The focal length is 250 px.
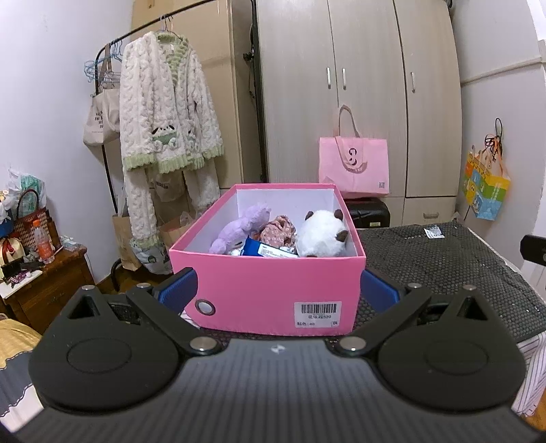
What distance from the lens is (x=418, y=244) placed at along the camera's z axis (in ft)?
1.483

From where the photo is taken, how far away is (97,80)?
105.4cm

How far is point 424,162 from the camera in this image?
1.130m

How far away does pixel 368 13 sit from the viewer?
906 millimetres

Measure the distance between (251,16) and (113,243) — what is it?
1684mm

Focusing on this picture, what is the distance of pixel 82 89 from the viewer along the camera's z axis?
3.295 feet

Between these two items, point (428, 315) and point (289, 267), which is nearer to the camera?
point (428, 315)

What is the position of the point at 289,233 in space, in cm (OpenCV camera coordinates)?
(2.3, 3.7, 41.5)

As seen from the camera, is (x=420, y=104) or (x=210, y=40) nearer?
(x=420, y=104)

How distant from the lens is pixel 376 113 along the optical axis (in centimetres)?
108.6

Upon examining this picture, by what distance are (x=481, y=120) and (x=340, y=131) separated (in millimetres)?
741

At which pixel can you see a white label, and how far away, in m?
(266, 250), 0.355 m

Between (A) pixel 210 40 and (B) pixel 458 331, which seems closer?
(B) pixel 458 331

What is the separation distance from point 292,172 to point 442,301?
3.856 feet

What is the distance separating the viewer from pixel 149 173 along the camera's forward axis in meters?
0.955

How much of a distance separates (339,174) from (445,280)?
791 millimetres

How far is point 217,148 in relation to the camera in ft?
3.947

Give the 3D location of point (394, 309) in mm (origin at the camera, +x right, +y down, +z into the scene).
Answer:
(40, 33, 75)
